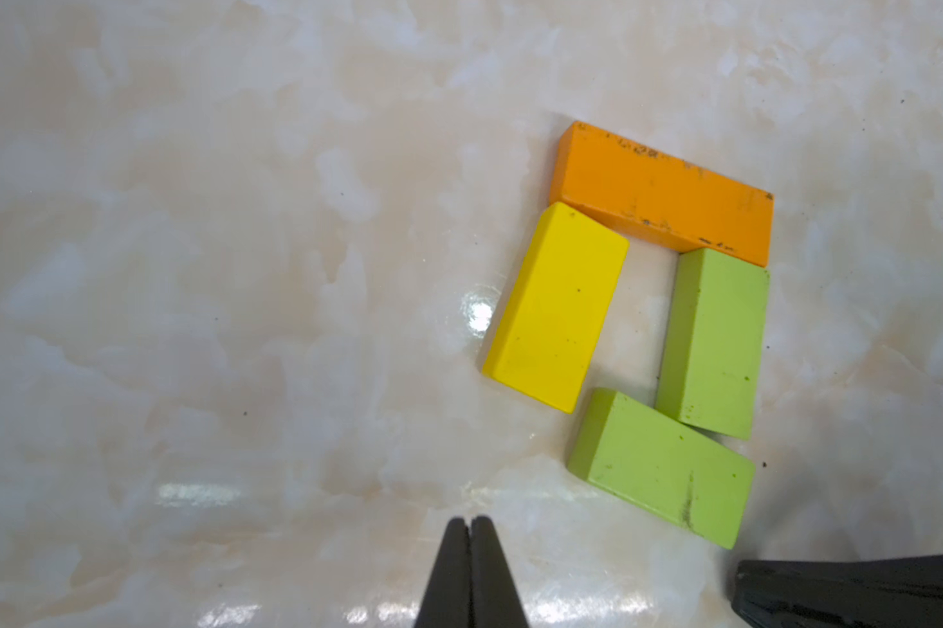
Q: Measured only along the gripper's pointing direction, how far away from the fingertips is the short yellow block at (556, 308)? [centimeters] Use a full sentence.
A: In the gripper's forward direction, the gap from the tips to the short yellow block at (556, 308) measures 6.2 cm.
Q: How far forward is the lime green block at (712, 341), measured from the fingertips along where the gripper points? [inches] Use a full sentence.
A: Measured along the approach axis, the fingertips are short of the lime green block at (712, 341) by 2.7 in.
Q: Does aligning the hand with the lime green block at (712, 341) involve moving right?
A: Yes
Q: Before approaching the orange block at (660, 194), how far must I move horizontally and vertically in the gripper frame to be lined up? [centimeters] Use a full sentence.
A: Move the gripper 6.8 cm to the right and 4.9 cm up.
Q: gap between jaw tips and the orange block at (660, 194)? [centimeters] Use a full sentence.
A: Measured from the fingertips, the orange block at (660, 194) is 12.5 cm away.
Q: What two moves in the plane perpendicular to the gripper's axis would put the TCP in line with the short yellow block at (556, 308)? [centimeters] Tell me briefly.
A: Shift 2.7 cm to the right and 2.2 cm up.
